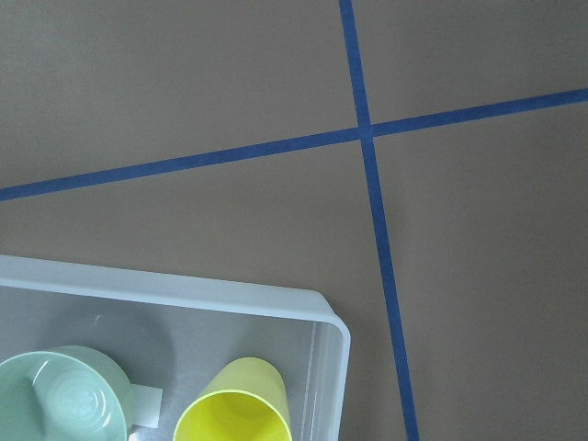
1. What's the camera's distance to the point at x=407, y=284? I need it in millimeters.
About 346 mm
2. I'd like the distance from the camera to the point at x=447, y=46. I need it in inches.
About 13.2 in
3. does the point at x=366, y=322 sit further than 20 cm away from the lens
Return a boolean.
True
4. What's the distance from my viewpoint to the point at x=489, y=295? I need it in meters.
About 0.344 m
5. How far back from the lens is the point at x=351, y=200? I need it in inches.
About 13.5 in
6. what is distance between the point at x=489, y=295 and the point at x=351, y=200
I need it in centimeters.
About 13.5 cm
